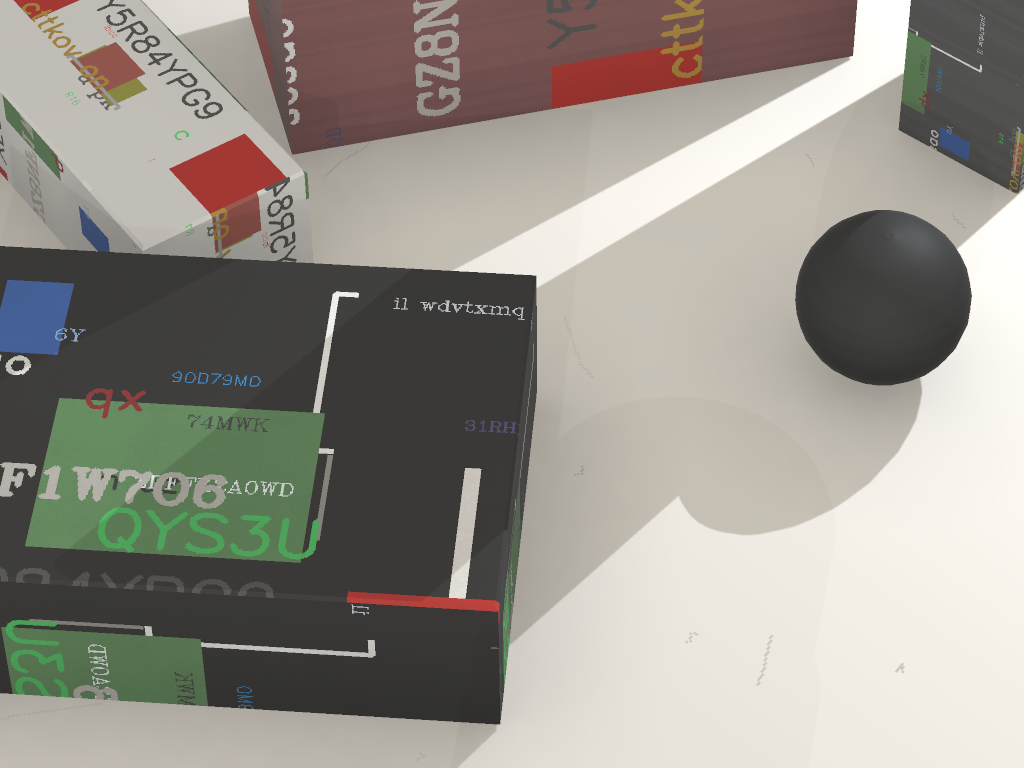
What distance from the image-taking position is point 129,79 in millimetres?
922

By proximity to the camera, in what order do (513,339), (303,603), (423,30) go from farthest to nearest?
1. (423,30)
2. (513,339)
3. (303,603)

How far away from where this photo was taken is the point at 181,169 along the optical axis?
899 mm

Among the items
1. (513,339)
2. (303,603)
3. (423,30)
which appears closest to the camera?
(303,603)

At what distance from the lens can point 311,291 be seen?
86.1 cm

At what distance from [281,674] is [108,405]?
76 mm

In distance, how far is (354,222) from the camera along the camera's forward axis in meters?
0.937

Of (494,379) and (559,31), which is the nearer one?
(494,379)

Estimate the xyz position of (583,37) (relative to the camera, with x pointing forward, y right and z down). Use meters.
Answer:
(0.949, 0.019, -0.091)

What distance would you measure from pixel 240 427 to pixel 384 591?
6.0cm

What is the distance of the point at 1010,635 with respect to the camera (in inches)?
33.14

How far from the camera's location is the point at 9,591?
0.804 meters

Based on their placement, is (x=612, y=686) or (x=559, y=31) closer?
(x=612, y=686)

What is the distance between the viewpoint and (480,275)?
2.836ft

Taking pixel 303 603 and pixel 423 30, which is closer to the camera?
pixel 303 603

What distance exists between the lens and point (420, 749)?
0.820m

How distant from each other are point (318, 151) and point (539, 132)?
2.31 inches

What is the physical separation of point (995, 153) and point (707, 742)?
19.9 centimetres

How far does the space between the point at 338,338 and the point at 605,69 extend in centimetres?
14.6

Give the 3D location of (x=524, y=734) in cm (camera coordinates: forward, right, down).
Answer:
(82.3, 0.3, 7.9)

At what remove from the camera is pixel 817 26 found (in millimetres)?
967

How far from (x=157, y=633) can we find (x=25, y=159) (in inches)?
6.63

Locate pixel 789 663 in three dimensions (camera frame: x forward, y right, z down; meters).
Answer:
(0.837, 0.064, 0.064)
